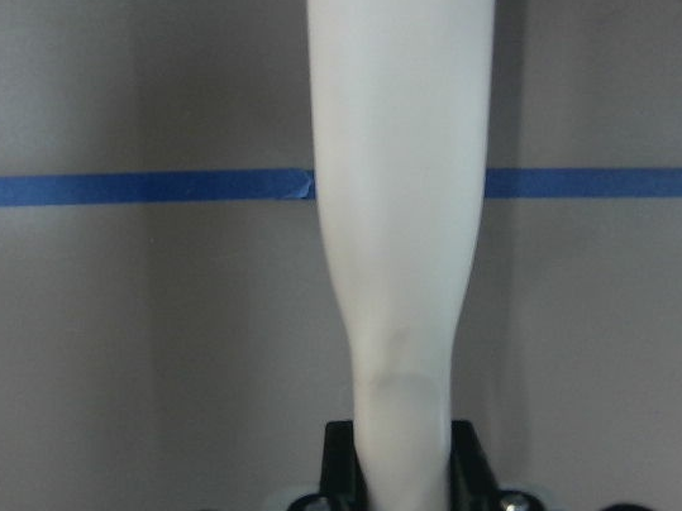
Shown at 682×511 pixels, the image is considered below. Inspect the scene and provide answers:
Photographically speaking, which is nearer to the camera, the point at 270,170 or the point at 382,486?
the point at 382,486

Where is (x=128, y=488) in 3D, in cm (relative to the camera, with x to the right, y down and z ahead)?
(-8.3, 9.1, 23.1)

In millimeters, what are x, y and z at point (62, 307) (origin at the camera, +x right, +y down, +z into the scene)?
(-96, 18, 205)

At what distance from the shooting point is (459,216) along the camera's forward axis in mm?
135

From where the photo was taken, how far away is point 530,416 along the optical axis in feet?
0.724

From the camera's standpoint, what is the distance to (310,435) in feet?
0.731

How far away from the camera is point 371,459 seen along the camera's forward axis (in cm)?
13.7

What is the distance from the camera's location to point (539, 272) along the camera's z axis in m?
0.201

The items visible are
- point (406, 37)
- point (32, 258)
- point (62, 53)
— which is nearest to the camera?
point (406, 37)

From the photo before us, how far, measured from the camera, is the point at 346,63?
125mm

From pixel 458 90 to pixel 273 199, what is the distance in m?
0.083

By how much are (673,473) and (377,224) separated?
18.3 centimetres

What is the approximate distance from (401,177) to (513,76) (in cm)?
7.5

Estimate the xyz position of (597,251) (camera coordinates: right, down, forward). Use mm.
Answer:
(87, -2, 198)

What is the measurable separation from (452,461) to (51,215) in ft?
0.482

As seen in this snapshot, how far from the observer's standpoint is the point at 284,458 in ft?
0.741

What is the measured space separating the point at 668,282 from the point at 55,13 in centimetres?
21.6

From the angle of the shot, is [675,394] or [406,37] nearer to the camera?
[406,37]

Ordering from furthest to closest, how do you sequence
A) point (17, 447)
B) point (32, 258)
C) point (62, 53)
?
point (17, 447) → point (32, 258) → point (62, 53)

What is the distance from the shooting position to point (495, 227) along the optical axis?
0.195 meters

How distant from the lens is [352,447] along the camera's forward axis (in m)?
0.143

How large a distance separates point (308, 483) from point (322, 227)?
0.422 feet

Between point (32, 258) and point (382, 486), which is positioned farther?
point (32, 258)
